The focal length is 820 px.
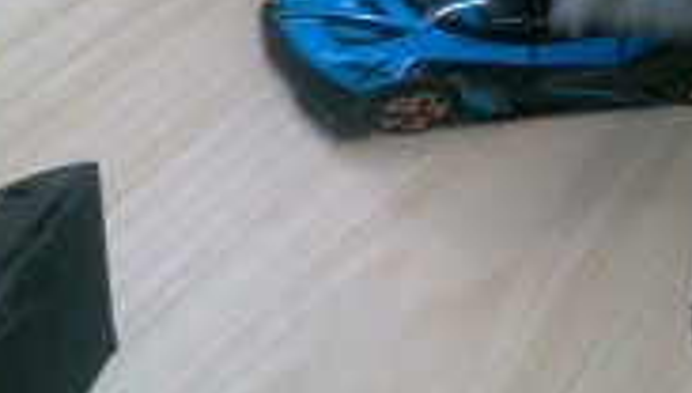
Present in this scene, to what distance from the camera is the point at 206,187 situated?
202 millimetres

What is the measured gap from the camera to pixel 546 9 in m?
0.21

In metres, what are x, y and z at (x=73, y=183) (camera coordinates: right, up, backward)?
(-0.029, 0.001, -0.085)

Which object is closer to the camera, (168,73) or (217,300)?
(217,300)

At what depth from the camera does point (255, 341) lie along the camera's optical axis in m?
0.19

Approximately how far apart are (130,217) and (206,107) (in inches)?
1.40

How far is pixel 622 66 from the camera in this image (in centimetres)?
21.0

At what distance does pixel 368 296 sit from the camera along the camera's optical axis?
19.6cm

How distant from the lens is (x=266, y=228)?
199 mm

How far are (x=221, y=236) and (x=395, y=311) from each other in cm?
4.5

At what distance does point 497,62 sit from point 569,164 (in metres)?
0.04

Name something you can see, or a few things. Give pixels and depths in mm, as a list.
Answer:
- blue toy car [432,9]: 207 mm

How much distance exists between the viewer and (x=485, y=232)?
208 millimetres

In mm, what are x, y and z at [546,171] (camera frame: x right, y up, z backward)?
(53, 7, -218)

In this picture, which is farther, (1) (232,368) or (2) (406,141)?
(2) (406,141)

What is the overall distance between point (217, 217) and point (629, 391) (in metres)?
0.11

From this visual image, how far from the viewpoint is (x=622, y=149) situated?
225 millimetres
